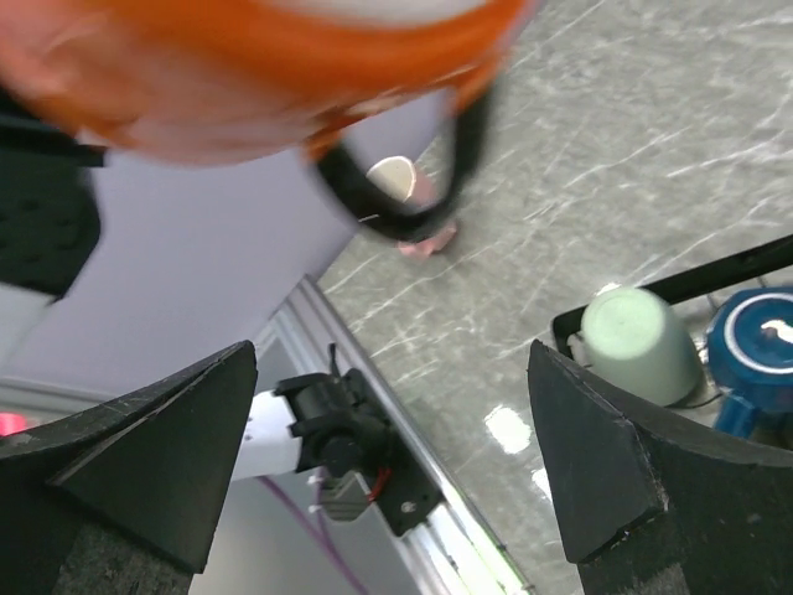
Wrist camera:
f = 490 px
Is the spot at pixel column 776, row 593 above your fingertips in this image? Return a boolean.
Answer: False.
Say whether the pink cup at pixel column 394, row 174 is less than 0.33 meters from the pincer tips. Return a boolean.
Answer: False
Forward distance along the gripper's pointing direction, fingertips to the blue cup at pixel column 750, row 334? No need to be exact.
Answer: About 3 inches along the axis.
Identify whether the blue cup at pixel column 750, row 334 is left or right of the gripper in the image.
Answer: Right, I think.
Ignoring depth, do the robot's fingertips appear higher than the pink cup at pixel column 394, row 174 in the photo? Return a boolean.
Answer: False.
